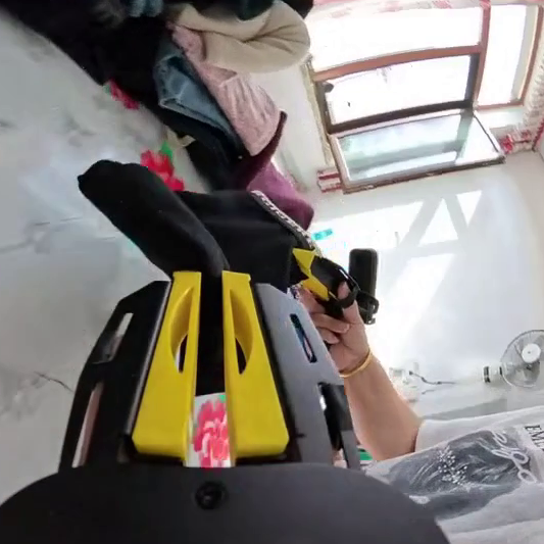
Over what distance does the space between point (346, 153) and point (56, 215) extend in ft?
12.012

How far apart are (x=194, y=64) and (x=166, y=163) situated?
0.240 meters

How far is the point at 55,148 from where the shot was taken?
1.008 feet

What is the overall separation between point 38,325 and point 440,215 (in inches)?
143.53

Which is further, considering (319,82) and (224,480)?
(319,82)

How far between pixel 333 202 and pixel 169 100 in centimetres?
328.2

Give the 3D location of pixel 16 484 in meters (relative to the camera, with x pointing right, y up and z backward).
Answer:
(-0.247, -0.225, -0.163)

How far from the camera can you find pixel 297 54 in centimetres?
61.3

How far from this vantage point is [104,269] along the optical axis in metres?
0.379

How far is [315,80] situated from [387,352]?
294.7 centimetres

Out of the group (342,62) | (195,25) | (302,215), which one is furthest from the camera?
(342,62)

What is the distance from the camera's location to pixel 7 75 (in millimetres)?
216

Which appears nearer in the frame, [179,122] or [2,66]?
[2,66]

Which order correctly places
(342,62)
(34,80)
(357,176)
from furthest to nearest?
(357,176)
(342,62)
(34,80)

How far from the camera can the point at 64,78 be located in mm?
324

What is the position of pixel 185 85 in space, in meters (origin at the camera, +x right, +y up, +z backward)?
(-0.172, 0.409, -0.527)

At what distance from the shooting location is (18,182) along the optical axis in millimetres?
246

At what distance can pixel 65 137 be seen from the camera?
1.075 ft

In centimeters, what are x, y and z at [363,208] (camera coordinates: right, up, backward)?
(113.9, 76.1, -342.4)

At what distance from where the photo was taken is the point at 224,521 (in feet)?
0.136

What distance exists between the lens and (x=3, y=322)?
20.8cm

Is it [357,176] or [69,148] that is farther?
[357,176]

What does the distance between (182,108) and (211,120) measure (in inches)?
3.93
